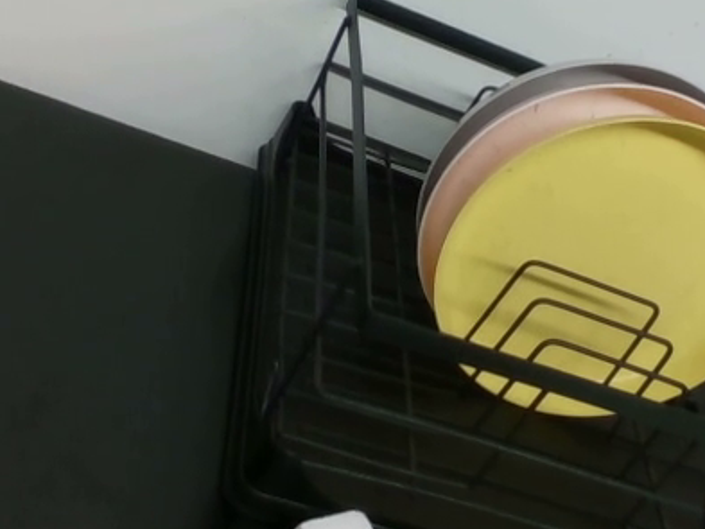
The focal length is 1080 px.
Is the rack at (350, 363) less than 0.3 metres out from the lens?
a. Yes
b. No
b
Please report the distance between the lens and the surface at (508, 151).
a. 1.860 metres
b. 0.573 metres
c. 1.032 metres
b
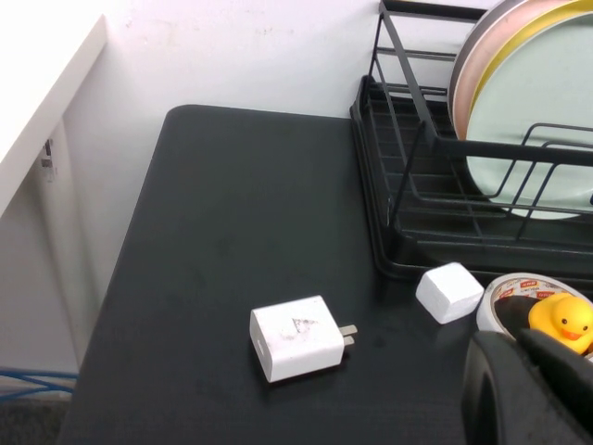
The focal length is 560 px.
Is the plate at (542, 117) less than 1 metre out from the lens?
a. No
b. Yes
b
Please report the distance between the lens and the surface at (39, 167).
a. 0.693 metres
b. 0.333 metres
a
